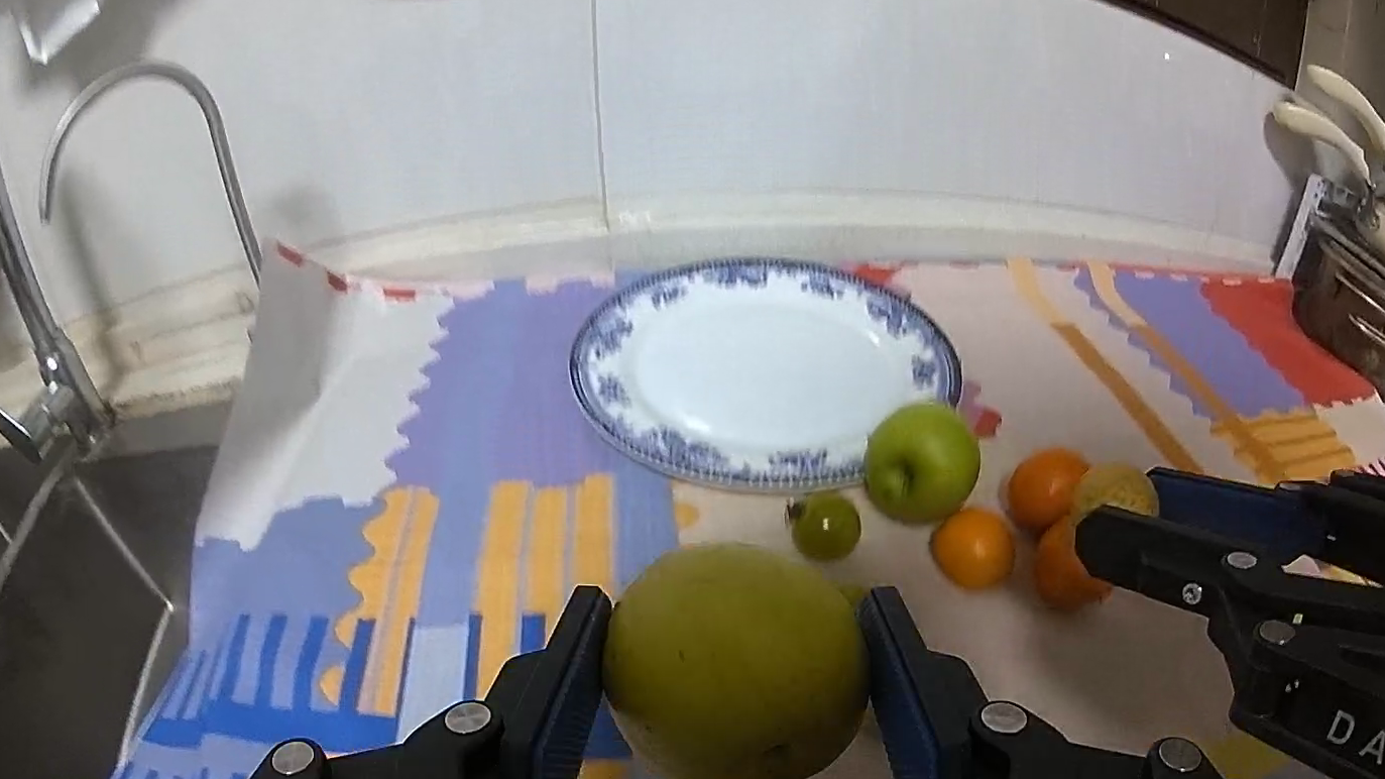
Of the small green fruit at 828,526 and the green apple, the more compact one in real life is the small green fruit.
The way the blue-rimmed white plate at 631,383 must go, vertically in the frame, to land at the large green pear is down.
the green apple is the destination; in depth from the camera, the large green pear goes farther
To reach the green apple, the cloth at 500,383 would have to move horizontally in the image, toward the right.
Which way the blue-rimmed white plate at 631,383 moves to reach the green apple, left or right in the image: right.
